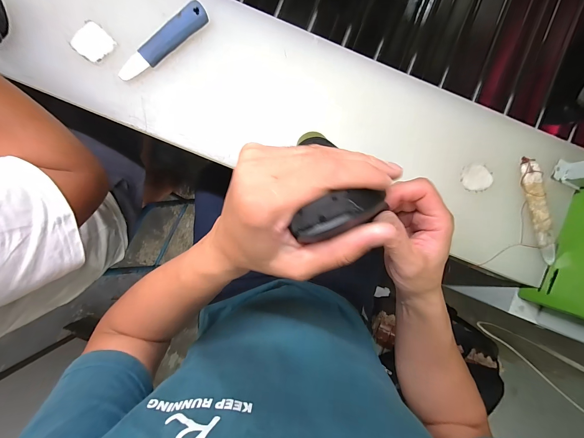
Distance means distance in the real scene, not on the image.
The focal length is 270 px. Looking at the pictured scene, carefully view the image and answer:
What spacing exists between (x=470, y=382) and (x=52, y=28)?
0.76 m

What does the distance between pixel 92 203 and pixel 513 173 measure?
0.61 m

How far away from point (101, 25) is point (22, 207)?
1.021 feet

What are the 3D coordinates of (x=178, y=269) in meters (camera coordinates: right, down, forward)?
(-0.118, 0.052, 0.277)

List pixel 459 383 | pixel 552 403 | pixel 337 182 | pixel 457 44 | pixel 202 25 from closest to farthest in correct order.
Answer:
pixel 337 182
pixel 459 383
pixel 202 25
pixel 457 44
pixel 552 403

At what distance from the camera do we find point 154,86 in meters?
0.41

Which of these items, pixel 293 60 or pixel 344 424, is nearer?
pixel 344 424

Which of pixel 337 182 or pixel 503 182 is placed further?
pixel 503 182

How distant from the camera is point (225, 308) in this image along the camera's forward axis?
1.687 ft

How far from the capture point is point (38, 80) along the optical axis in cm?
41.6

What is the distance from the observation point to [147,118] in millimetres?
404

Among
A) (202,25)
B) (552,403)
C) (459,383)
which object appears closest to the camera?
(459,383)

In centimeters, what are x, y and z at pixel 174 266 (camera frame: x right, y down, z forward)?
(-12.5, 5.0, 28.5)

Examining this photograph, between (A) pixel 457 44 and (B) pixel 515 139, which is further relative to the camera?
(A) pixel 457 44

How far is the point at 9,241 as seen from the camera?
24.7 centimetres

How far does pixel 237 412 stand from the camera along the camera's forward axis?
23.1 centimetres

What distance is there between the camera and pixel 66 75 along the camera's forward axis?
1.330 feet

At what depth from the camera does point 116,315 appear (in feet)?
1.04

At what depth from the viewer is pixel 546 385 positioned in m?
1.15

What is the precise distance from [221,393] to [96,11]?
547mm

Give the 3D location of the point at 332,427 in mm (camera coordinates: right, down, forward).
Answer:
(34, 172, 222)

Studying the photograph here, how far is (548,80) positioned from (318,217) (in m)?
0.63

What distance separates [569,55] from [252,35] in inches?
22.15
